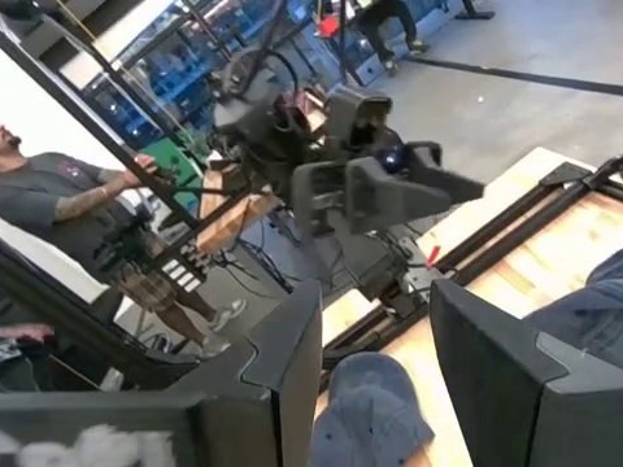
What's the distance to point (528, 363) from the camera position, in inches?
Roughly 2.5 in from the viewpoint.
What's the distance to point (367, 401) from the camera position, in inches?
Roughly 22.7 in from the viewpoint.
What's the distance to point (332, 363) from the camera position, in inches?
Roughly 28.0 in from the viewpoint.
